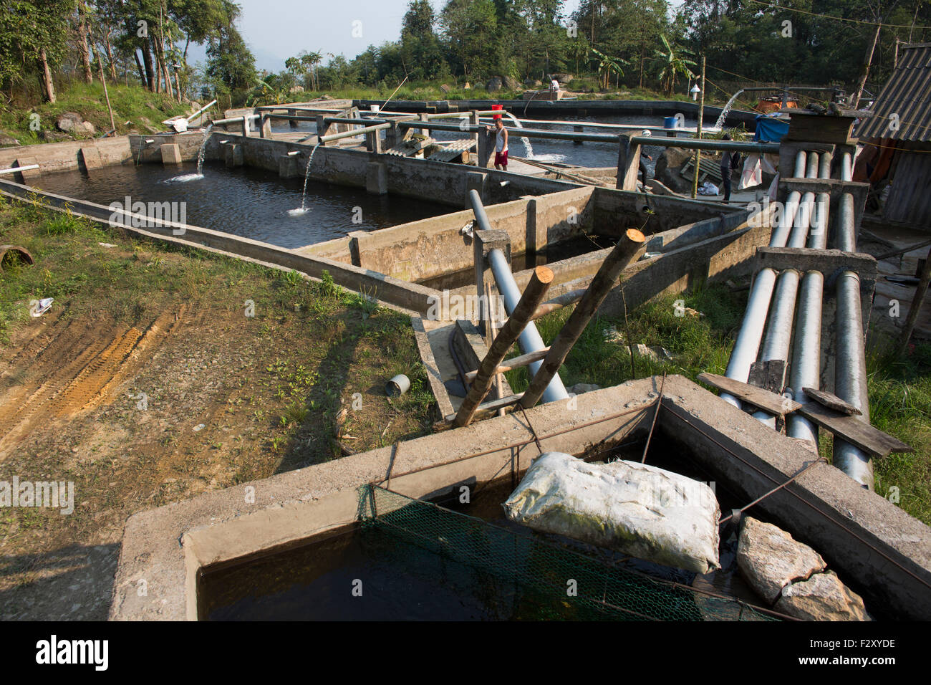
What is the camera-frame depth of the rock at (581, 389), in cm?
535.9
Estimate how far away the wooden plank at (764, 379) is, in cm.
436.7
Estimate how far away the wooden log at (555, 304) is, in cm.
346.7
